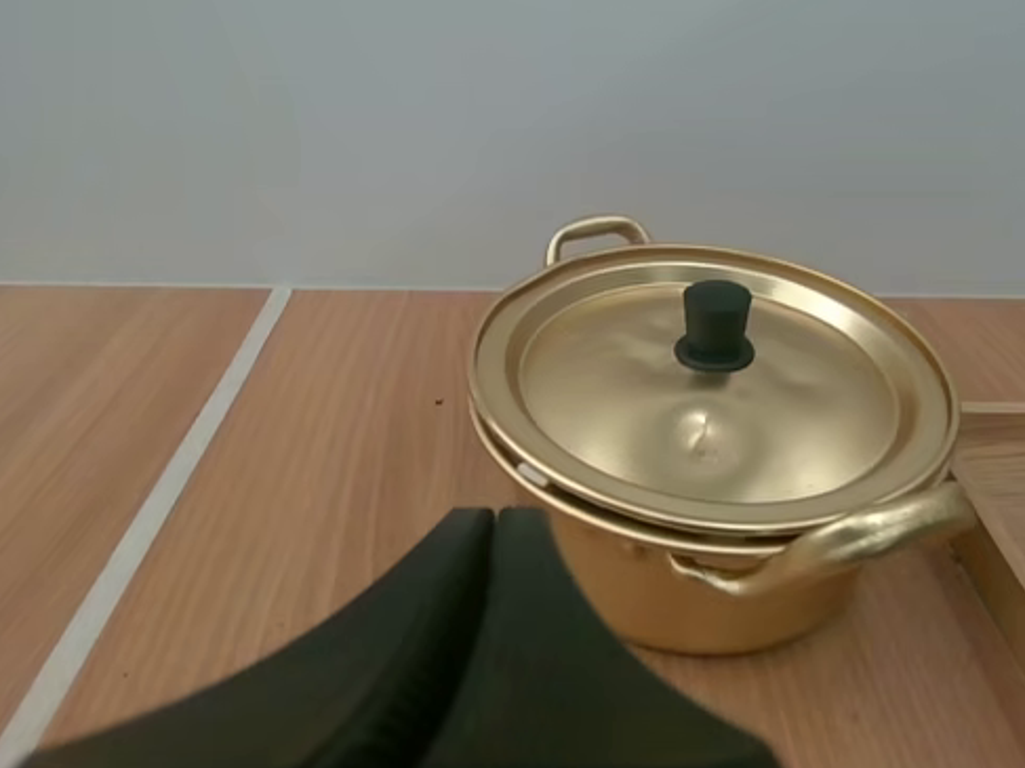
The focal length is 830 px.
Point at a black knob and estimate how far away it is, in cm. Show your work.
Position in the image: (714, 322)
Opposite edges: (714, 280), (714, 373)
Apparent span = 373 − 280 = 93 px
True span ≈ 3.2 cm
Depth = focal length × true span ÷ apparent span = 830 × 3.2 ÷ 93 = 28.6 cm
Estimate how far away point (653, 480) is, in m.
0.248
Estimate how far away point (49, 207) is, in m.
0.468
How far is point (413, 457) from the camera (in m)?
0.364
